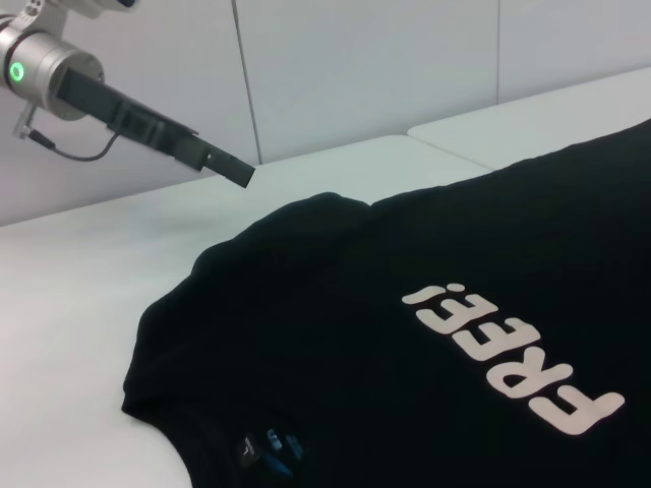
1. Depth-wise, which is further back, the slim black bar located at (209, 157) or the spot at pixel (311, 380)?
The slim black bar located at (209, 157)
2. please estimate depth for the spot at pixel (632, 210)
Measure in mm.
Approximately 569 millimetres
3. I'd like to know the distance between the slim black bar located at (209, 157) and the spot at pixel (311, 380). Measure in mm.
Approximately 239 millimetres
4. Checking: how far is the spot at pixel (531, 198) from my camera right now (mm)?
Approximately 616 millimetres
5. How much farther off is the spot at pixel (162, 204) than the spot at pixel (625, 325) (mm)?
Approximately 317 millimetres
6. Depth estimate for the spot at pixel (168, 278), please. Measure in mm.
Approximately 558 millimetres
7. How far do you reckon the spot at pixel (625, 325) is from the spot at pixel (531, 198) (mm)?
Approximately 226 millimetres
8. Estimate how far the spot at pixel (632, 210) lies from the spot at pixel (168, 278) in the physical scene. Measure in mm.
Approximately 426 millimetres
